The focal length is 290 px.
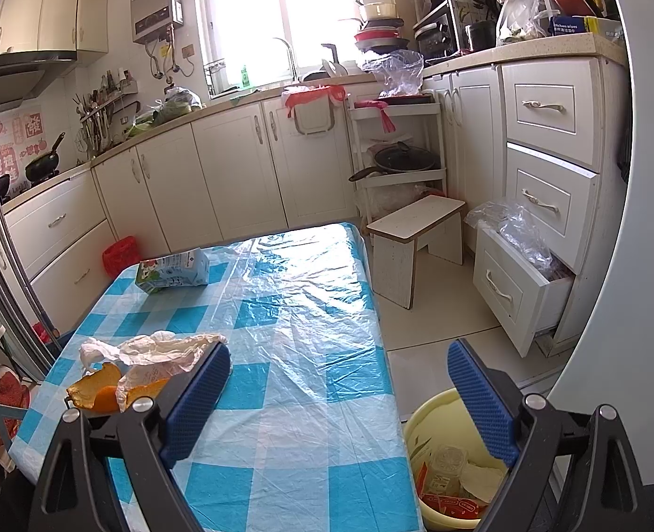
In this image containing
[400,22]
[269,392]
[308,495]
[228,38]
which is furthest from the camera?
[228,38]

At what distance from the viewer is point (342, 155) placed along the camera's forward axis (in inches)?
50.27

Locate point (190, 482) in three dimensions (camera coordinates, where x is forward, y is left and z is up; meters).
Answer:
(0.157, 0.108, -0.166)

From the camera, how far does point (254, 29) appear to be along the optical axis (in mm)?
1407

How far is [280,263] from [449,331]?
1.970 feet

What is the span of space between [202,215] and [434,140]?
120.9cm

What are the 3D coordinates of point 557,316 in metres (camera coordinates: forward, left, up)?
(0.523, -0.552, -0.123)

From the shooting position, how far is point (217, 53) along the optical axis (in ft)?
4.874

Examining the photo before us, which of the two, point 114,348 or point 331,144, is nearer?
point 114,348

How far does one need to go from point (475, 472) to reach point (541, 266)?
0.435m

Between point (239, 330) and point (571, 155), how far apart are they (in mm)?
653

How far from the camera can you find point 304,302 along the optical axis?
34.3 centimetres

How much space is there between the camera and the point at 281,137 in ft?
4.063

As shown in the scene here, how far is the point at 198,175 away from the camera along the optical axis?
1320 millimetres

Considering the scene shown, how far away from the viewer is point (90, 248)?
121.8cm

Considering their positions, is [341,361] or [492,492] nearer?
[341,361]

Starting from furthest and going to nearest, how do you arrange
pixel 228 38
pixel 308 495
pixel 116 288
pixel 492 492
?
pixel 228 38 > pixel 116 288 > pixel 492 492 > pixel 308 495

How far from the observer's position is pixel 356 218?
4.677ft

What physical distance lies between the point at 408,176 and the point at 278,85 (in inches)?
41.77

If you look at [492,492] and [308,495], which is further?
[492,492]

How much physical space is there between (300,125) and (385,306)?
0.809m

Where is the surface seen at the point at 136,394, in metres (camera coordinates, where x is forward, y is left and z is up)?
(0.213, 0.184, -0.122)

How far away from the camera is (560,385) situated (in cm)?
33.7
